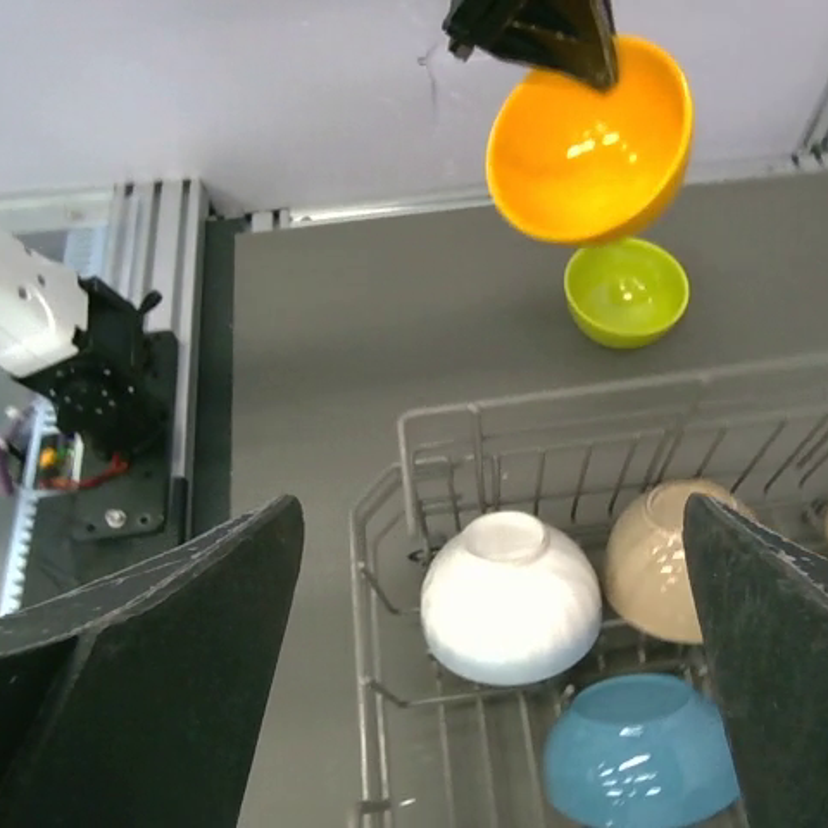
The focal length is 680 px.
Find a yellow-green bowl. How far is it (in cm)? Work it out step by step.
Pixel: (625, 285)
Opposite edges: (570, 307), (687, 280)
Size in pixels = sqrt((687 - 570)^2 + (307 - 280)^2) = 120 px
Real size: about 10.8 cm
Depth = focal length * real size / size in pixels = 680 * 10.8 / 120 = 61.2 cm
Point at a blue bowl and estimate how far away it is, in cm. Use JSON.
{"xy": [637, 754], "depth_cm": 35.4}
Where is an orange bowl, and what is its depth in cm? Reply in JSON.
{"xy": [587, 164], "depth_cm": 39.0}
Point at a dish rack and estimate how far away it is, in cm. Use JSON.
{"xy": [778, 430], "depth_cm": 58.0}
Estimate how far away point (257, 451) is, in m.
0.58
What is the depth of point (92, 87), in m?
0.63
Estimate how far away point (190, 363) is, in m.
0.62
